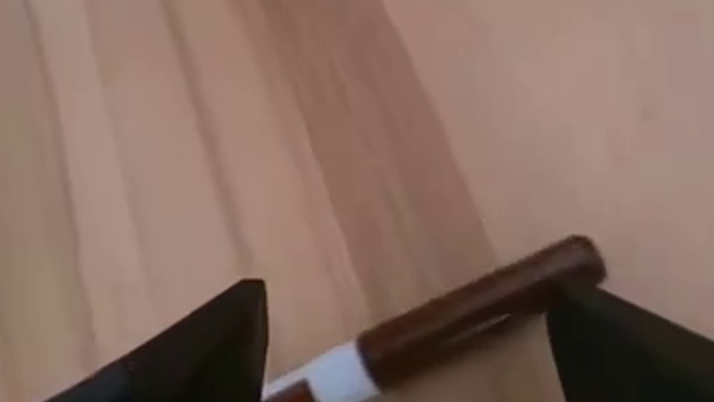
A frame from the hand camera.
For the fingertips to be even with the brown-and-white marker @ <441, 331>, the arm must advance 0.006 meters.
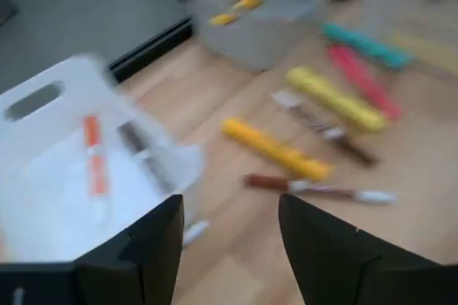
For the fingertips to be even with the white bin @ <39, 167>, the arm must advance 0.187 meters.
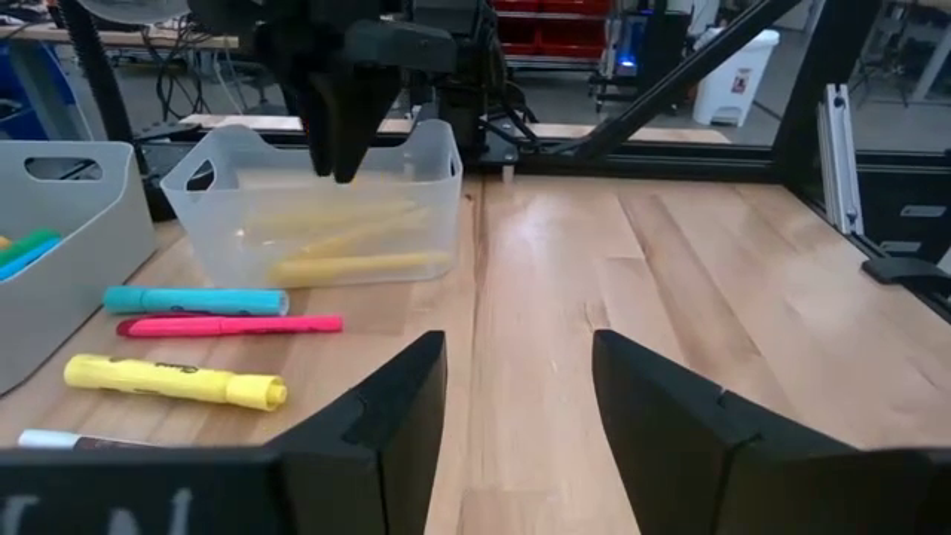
For the fingertips to be even with the yellow marker @ <171, 381>, the arm must advance 0.123 meters.
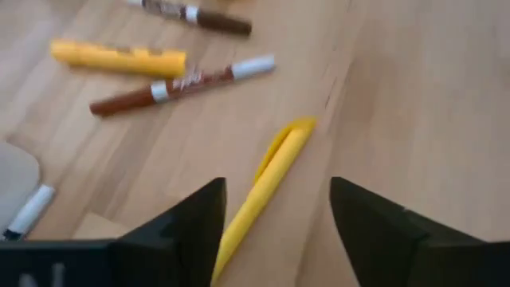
For the fingertips to be even with the yellow marker @ <267, 179>, the arm must advance 0.037 meters.
